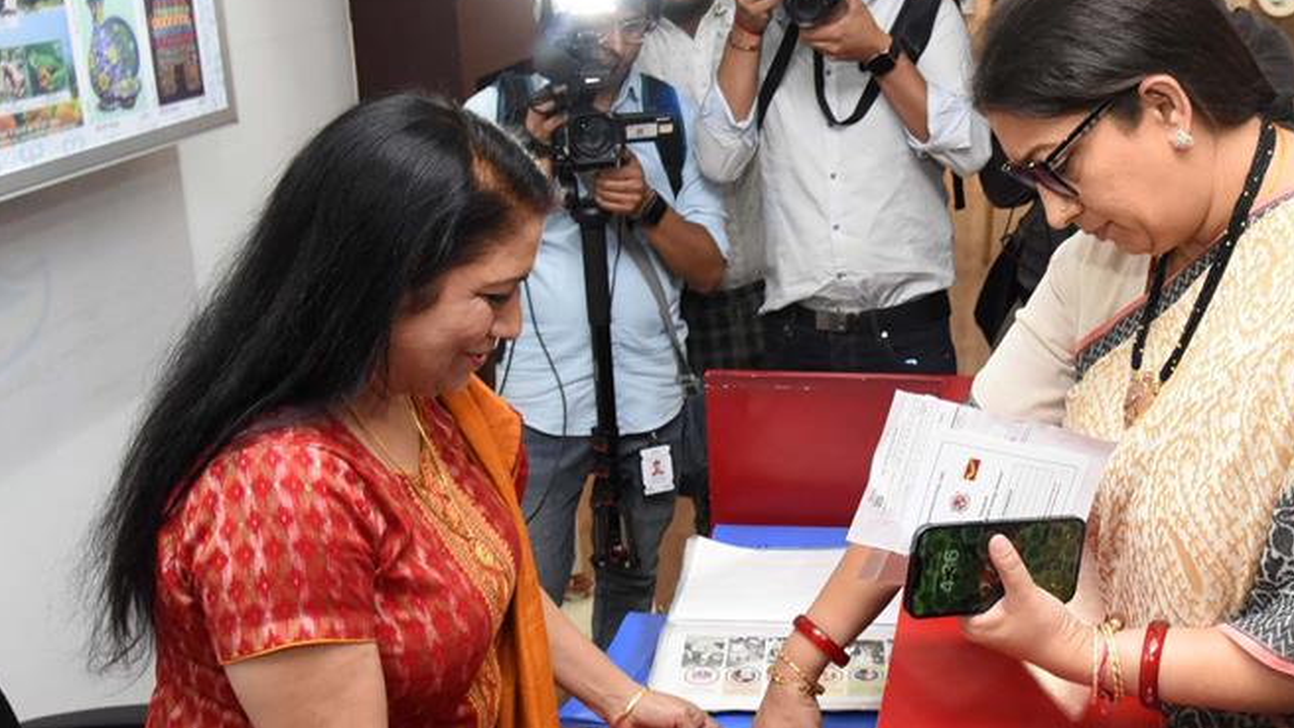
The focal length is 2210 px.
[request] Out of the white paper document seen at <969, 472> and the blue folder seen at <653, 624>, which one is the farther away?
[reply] The blue folder sits farther back.
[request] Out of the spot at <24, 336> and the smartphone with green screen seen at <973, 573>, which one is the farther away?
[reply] The spot at <24, 336> sits farther back.
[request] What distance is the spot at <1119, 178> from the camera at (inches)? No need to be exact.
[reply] I'd estimate 80in.
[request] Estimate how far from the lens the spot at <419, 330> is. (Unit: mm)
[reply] Estimated at 2046mm.
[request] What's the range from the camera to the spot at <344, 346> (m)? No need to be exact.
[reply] 2.01m, roughly.
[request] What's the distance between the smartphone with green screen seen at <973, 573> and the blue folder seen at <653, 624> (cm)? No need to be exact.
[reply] Approximately 73cm.
